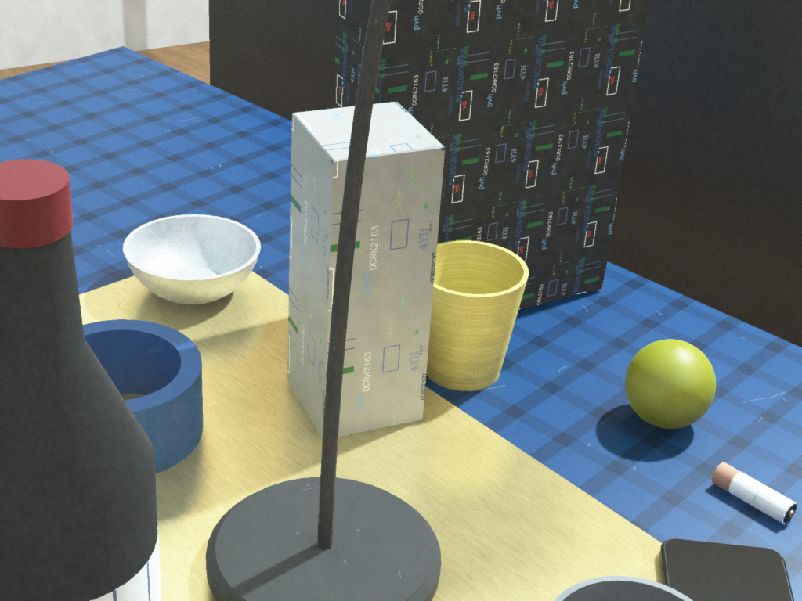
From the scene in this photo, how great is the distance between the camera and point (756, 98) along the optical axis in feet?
3.407

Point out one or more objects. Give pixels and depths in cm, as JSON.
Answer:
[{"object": "box", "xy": [377, 268], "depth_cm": 76.2}, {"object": "ball", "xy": [670, 383], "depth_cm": 81.2}]

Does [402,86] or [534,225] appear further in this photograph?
[534,225]

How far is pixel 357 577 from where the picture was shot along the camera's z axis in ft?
2.244

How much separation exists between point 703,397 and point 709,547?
0.115 m

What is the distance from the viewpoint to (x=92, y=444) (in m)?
0.457

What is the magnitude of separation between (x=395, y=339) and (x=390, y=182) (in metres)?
0.106

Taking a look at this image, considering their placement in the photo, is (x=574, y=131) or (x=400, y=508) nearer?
(x=400, y=508)

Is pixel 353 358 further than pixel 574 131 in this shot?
No

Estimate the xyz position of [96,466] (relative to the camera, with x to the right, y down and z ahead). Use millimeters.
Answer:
(-105, 58, 458)

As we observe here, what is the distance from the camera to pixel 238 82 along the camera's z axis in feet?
4.804

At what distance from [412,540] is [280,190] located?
46.5 cm

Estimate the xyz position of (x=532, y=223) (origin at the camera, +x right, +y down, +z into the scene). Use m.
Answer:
(0.092, -0.054, 0.922)

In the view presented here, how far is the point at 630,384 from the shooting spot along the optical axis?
2.726 ft

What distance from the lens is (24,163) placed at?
43.5 centimetres

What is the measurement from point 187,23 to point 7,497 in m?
3.487

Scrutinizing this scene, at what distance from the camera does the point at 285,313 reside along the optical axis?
93.5 cm

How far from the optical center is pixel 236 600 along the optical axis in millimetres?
667
